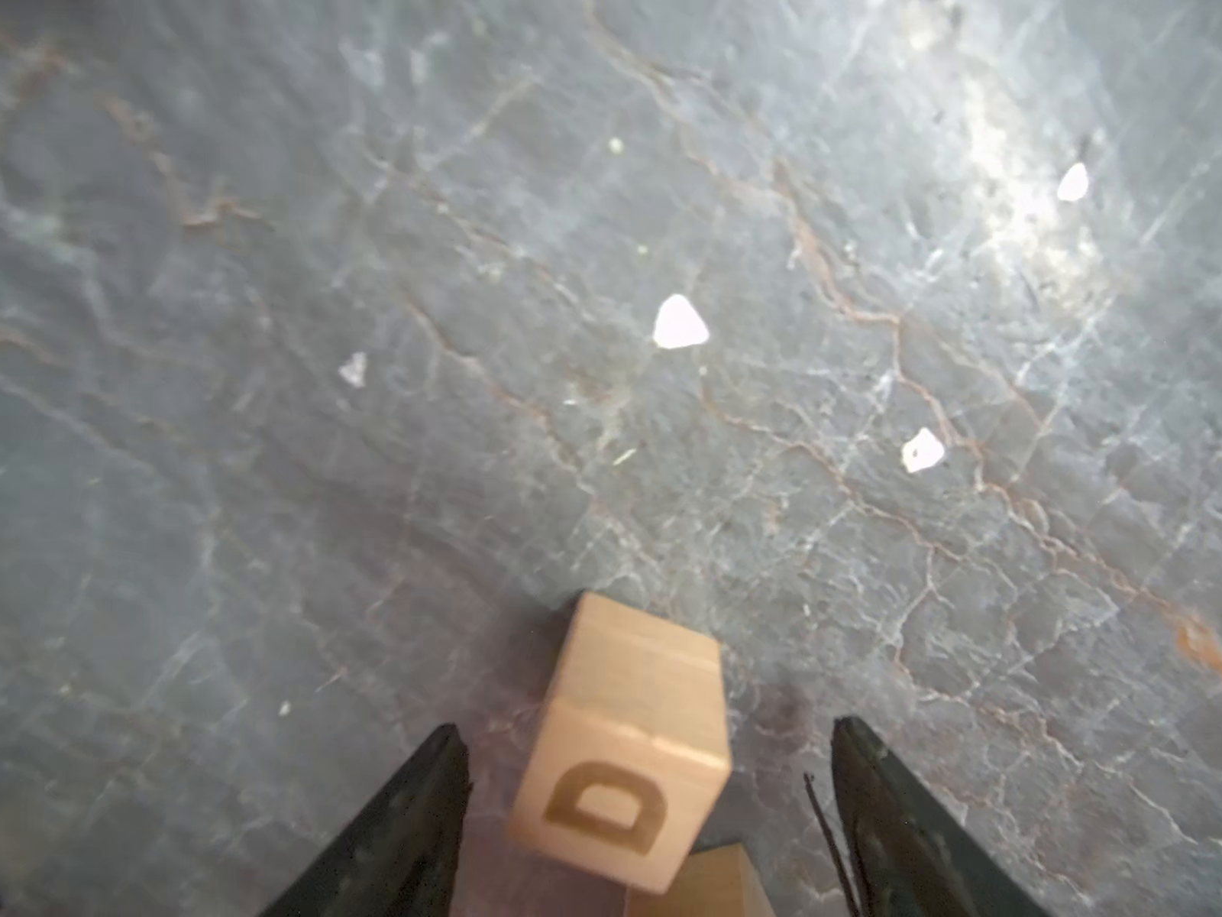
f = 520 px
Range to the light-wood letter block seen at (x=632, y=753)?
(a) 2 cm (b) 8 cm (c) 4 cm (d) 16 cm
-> b
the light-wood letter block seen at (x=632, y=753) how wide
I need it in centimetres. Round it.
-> 3 cm.
